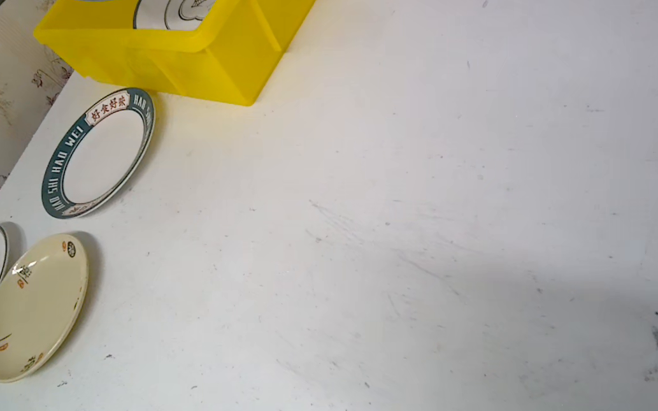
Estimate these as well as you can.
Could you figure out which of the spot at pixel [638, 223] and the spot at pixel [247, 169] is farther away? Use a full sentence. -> In terms of distance to the camera, between the spot at pixel [638, 223] and the spot at pixel [247, 169] the larger belongs to the spot at pixel [247, 169].
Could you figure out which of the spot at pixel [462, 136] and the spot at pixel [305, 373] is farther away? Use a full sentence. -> In terms of distance to the camera, between the spot at pixel [462, 136] and the spot at pixel [305, 373] the larger belongs to the spot at pixel [462, 136].
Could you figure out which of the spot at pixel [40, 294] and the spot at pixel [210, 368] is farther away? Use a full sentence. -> In terms of distance to the camera, between the spot at pixel [40, 294] and the spot at pixel [210, 368] the larger belongs to the spot at pixel [40, 294].
